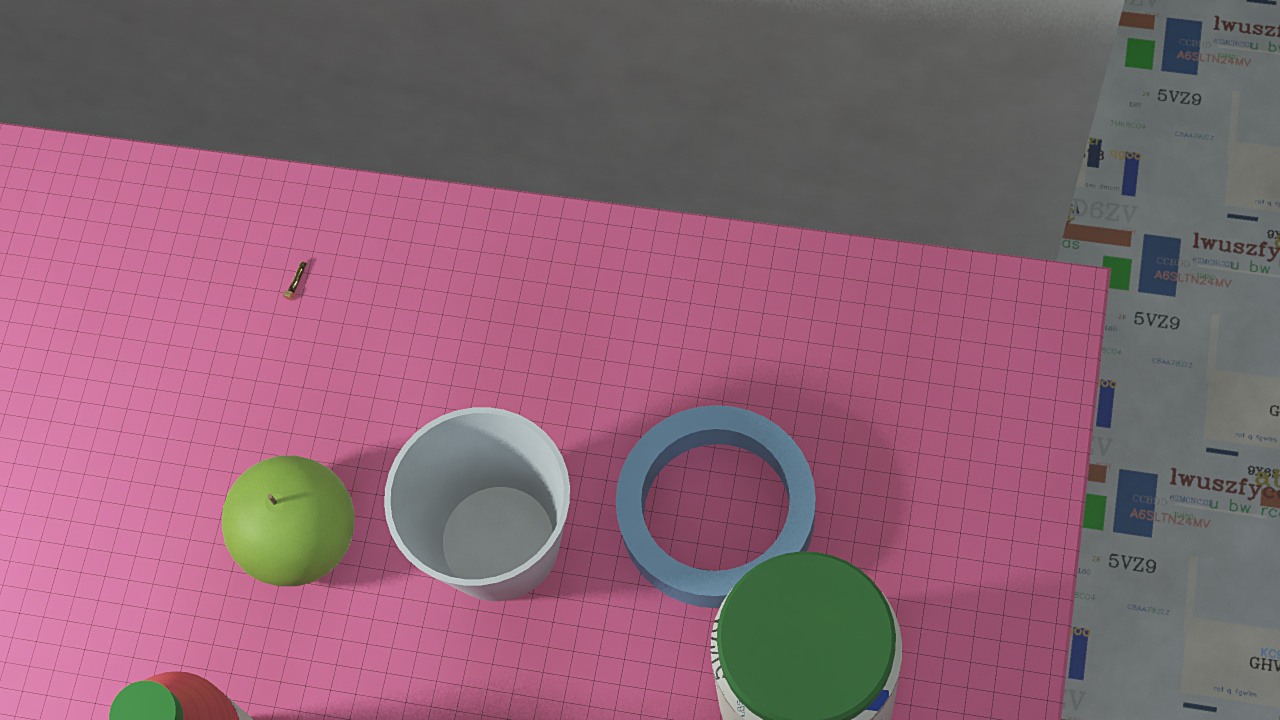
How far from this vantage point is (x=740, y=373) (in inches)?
44.97

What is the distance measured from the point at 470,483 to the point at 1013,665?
29.3 cm

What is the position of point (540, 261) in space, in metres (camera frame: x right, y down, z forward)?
(-0.055, -0.054, 1.175)

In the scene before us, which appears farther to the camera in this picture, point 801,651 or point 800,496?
point 800,496

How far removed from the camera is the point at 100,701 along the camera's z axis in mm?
1102

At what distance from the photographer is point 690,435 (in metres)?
1.109

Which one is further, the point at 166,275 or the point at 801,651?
the point at 166,275

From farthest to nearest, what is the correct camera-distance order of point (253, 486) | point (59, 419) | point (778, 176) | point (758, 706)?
point (778, 176) → point (59, 419) → point (253, 486) → point (758, 706)

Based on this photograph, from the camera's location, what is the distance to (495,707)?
1.085 meters

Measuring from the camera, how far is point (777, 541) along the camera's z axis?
108.2 centimetres

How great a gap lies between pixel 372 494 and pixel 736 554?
0.642ft

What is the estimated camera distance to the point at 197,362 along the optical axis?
1168mm

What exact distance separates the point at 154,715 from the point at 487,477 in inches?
9.33

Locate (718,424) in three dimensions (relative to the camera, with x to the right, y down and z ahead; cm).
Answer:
(4.1, 3.3, 110.7)

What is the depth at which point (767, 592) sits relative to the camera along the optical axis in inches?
38.34

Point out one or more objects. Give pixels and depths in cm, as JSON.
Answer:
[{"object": "bolt", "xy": [295, 282], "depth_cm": 117.6}, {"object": "cup", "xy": [480, 502], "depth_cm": 112.2}]

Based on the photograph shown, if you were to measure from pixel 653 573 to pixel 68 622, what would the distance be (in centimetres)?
31.0

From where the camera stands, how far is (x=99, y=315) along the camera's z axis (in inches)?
46.56
